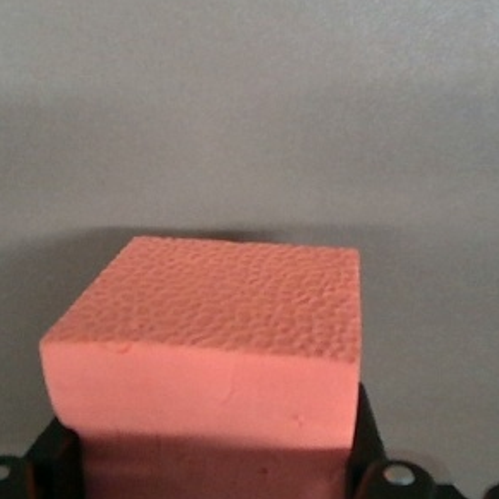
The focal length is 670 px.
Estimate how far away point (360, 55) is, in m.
0.207
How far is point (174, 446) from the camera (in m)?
0.125
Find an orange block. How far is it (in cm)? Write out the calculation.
Position in the image: (201, 369)
Edge pixels: (55, 412), (354, 412)
Size in pixels = 354 − 55 = 299 px
Physical size ≈ 5.7 cm
Depth = focal length × physical size ÷ size in pixels = 670 × 5.7 ÷ 299 = 12.8 cm
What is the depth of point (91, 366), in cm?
12.2
